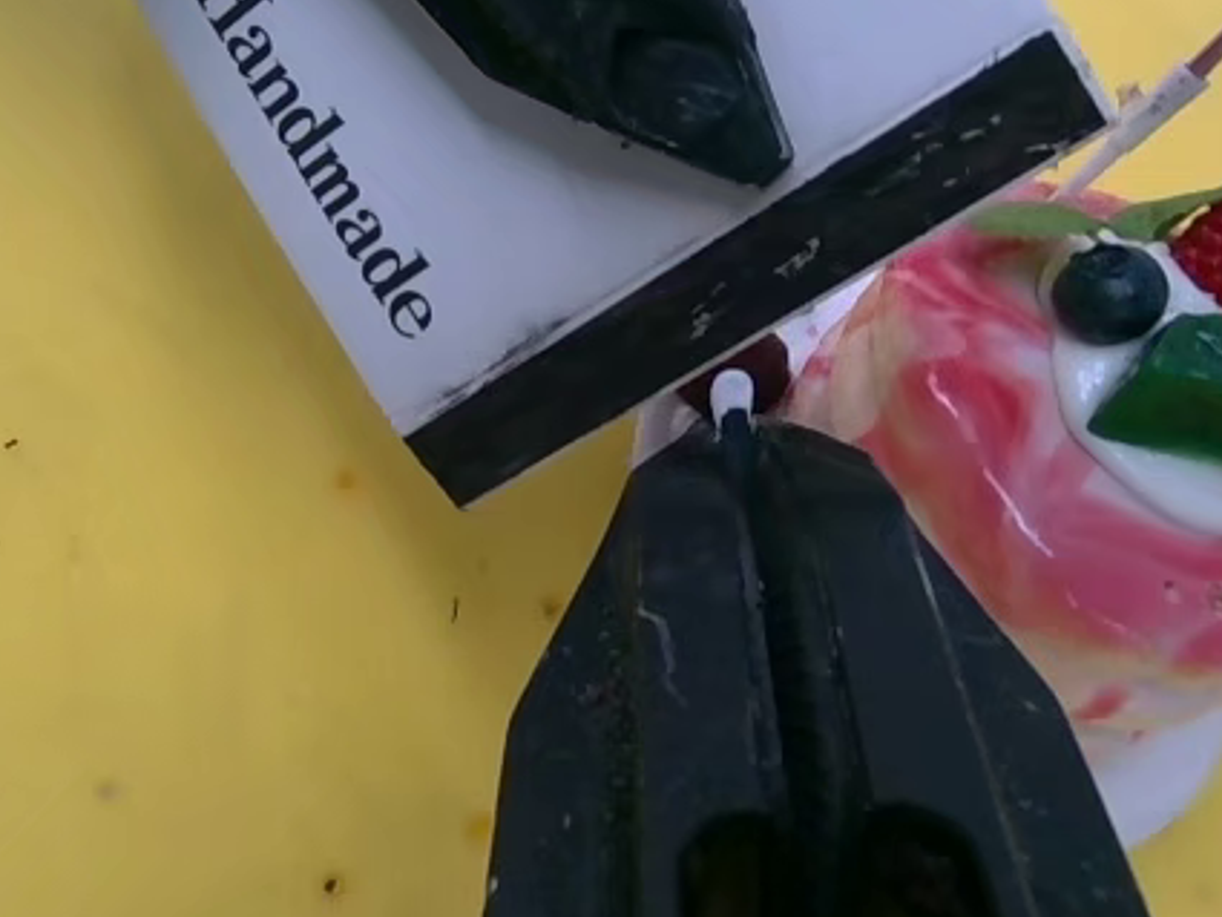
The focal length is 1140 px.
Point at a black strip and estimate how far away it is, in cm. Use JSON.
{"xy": [1025, 107], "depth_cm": 10.5}
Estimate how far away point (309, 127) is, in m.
0.126
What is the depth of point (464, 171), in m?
0.121
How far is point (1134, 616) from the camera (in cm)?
14.3
